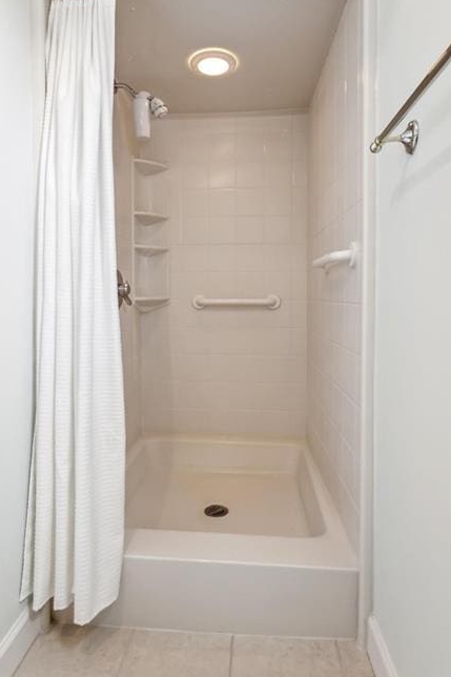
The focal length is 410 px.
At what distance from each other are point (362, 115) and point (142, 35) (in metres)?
0.90

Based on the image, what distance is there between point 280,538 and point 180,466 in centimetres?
100

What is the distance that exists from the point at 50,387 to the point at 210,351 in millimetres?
1234

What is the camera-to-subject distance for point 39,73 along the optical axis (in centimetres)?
113

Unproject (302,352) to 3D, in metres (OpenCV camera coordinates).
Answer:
(0.42, 0.08, 2.25)

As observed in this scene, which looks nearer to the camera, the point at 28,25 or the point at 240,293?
the point at 28,25

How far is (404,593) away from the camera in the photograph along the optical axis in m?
0.94

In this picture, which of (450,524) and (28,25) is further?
(28,25)

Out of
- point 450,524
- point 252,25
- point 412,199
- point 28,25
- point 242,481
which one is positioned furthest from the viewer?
point 242,481

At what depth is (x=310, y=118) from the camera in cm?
207

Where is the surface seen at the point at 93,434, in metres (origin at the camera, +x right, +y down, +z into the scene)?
(-0.38, 0.27, 1.15)

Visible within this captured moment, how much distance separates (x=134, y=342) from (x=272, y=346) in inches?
29.7

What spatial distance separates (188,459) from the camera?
7.35 ft

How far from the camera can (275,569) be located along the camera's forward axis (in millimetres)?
1206

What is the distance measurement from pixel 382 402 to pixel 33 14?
145 centimetres

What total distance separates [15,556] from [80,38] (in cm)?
147

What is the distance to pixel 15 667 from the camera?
1.09 m

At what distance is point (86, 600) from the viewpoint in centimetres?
112

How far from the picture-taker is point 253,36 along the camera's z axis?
1.47 metres

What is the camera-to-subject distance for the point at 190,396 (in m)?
2.30

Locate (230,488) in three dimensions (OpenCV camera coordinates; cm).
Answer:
(2, 75, 206)

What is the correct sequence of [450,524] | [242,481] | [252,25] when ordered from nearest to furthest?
[450,524] → [252,25] → [242,481]

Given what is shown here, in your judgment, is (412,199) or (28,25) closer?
(412,199)
